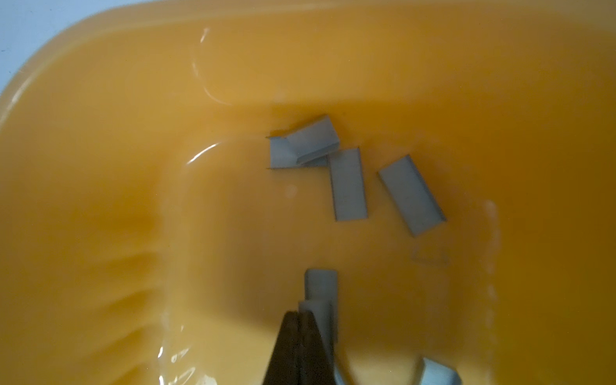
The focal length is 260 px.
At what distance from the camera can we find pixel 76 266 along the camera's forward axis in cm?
8.8

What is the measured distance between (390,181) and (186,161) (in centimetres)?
8.7

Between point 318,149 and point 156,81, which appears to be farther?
point 318,149

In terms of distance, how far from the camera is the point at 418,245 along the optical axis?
0.335 ft

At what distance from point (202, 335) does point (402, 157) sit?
0.110 meters

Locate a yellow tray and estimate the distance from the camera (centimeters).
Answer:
(87,64), 6.1 centimeters

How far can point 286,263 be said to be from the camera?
111 millimetres

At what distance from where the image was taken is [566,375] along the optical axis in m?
0.072

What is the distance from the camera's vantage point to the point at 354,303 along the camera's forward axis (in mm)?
107

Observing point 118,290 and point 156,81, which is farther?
point 118,290

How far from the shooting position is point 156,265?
0.118 m

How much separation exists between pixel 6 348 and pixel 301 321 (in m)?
0.083

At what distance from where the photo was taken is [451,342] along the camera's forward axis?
0.330ft

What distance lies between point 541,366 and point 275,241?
89mm

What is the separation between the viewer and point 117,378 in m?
0.108

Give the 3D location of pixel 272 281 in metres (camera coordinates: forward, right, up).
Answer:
(0.112, -0.015, -0.035)

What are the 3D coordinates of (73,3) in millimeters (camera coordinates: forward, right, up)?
(138, -133, 101)
